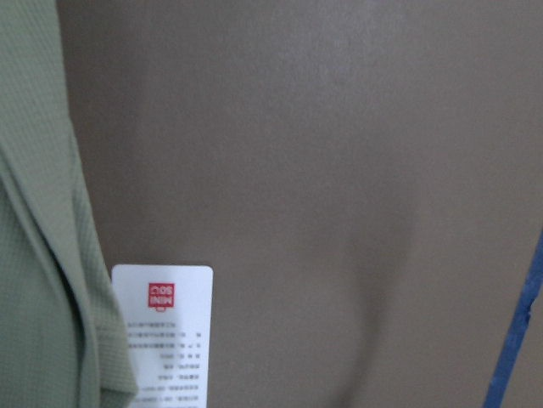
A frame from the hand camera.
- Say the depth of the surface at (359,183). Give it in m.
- 0.175 m
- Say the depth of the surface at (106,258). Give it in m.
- 0.157 m
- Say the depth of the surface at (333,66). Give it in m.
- 0.168 m
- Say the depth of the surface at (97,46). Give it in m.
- 0.150 m
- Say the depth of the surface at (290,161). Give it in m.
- 0.168 m
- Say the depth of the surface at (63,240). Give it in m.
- 0.139 m
